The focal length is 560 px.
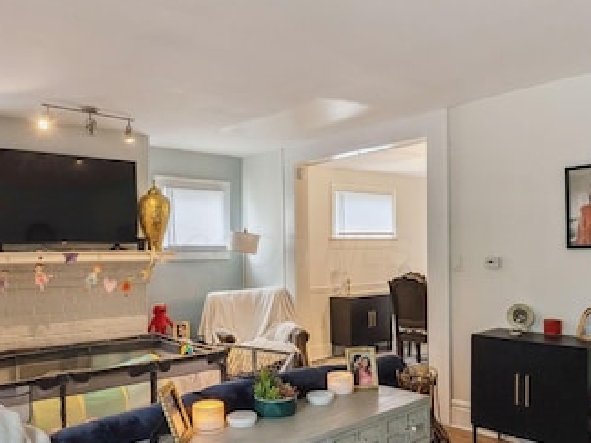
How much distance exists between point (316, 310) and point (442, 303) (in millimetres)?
2517

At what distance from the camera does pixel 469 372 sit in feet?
13.1

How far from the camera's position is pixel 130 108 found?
4.13 meters

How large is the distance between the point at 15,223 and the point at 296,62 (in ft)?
8.26

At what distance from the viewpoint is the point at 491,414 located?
3.49 m

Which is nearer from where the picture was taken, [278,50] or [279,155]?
[278,50]

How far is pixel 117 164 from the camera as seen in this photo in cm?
476

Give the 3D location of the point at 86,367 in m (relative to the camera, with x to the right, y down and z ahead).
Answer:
(-1.54, 1.08, 4.10)

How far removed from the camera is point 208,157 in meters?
6.08

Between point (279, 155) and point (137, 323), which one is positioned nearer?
point (137, 323)

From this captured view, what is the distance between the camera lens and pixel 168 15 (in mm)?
2534

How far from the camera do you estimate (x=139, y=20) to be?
2589mm

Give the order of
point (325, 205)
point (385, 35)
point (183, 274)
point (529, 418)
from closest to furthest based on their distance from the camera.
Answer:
point (385, 35) < point (529, 418) < point (183, 274) < point (325, 205)

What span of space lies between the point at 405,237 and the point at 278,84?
4742 millimetres

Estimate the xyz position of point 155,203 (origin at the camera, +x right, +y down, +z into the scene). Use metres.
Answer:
(-1.19, -0.15, 4.81)

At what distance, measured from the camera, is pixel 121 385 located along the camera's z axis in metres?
3.32

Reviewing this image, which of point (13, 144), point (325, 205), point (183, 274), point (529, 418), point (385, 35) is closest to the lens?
point (385, 35)

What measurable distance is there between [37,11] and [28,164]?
2107 mm

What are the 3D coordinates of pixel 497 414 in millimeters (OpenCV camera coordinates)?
(1259, 1213, 3466)

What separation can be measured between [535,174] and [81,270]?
348 cm

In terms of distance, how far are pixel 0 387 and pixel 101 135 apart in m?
2.39

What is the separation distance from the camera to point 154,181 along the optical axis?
18.5 ft

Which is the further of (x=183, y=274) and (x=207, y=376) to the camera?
(x=183, y=274)
